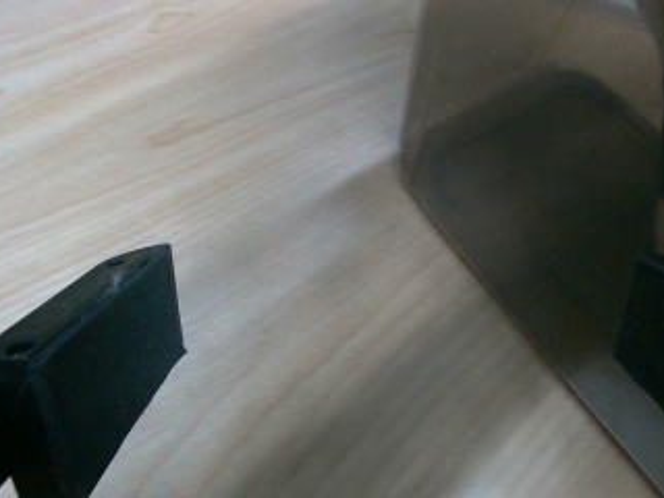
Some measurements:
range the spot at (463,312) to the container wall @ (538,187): 49 mm.
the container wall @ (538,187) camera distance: 127 mm.
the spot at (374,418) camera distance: 136 mm.
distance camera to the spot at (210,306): 148 mm.
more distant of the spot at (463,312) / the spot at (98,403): The spot at (463,312).
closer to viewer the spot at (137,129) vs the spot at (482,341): The spot at (482,341).
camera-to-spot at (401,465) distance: 131 mm.
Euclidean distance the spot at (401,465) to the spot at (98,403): 92 mm.
